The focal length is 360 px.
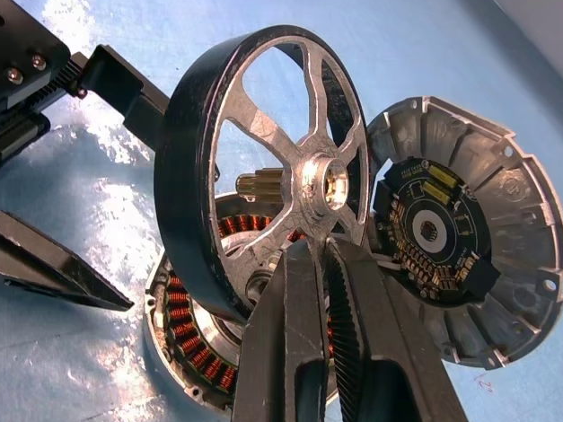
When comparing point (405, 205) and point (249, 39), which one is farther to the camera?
point (405, 205)

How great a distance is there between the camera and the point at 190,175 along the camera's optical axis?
0.08m

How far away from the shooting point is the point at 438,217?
12.7 cm

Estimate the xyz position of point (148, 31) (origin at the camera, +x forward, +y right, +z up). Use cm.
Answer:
(24.3, -9.2, 12.4)

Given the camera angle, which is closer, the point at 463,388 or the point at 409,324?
the point at 409,324

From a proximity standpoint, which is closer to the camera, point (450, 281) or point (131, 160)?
point (450, 281)

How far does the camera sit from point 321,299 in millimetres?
73

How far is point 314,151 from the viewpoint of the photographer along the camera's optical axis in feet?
0.36

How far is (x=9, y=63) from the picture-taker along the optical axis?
0.380 ft

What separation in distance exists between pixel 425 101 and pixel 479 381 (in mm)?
180

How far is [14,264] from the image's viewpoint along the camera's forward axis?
11.5 centimetres

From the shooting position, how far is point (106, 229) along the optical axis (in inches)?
6.81

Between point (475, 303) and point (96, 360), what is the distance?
0.483 feet

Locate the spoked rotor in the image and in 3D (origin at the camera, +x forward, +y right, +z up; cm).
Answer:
[189, 173], at (7.8, -2.0, 0.8)

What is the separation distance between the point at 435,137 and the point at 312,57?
0.05 meters

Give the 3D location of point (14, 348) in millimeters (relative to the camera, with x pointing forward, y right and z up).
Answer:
(137, -104, -54)

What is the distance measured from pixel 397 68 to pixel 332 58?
0.27 metres

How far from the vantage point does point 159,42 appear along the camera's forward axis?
9.53 inches
